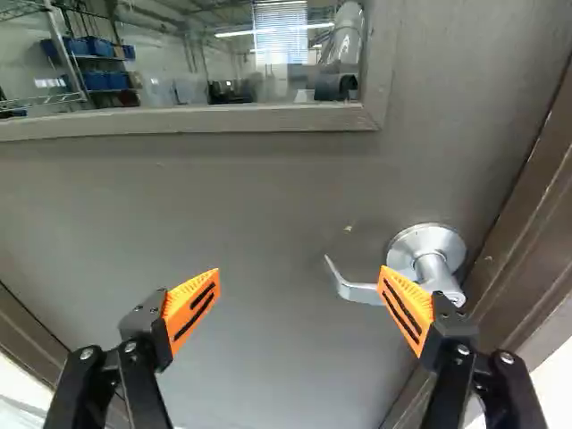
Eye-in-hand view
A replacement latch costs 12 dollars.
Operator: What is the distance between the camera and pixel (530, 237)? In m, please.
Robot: 0.185 m
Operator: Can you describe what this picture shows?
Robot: A gripper with two orange-tipped fingers is in front of a grey door with a silver lever and a window looking into a room with shelves and blue bins.
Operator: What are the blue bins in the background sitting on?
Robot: Metal wire shelves
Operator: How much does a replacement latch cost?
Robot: 12 dollars
